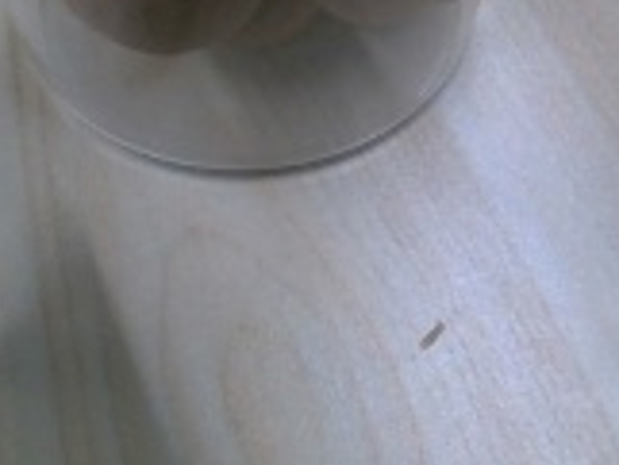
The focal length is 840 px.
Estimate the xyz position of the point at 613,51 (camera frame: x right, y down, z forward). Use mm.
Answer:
(55, -33, 148)

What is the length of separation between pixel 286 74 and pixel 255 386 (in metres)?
0.046

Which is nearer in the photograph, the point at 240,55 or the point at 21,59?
the point at 240,55

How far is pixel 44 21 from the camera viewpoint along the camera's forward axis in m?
0.116

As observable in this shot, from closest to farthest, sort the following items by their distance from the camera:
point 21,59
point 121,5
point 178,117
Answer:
point 121,5, point 178,117, point 21,59

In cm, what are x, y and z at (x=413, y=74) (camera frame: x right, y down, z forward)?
(1.7, -2.5, 13.2)

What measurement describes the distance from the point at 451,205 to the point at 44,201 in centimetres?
6.7

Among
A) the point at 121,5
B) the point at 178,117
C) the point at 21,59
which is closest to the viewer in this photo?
the point at 121,5

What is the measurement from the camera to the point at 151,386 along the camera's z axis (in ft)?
0.413

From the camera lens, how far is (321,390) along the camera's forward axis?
12.5cm

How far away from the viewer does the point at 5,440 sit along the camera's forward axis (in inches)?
4.84

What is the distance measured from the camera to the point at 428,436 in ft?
0.402

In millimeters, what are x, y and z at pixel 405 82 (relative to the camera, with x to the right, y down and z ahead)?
(15, -24, 133)

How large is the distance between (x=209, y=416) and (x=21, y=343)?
0.103 ft

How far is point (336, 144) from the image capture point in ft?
0.450

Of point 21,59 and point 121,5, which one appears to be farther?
point 21,59

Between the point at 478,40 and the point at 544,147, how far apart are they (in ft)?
0.080

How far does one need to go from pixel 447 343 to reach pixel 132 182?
0.057m

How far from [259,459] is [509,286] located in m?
0.046

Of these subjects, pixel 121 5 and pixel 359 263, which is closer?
pixel 121 5

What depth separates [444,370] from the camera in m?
0.126

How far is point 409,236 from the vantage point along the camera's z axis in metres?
0.135

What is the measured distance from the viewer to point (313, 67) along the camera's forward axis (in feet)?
0.394
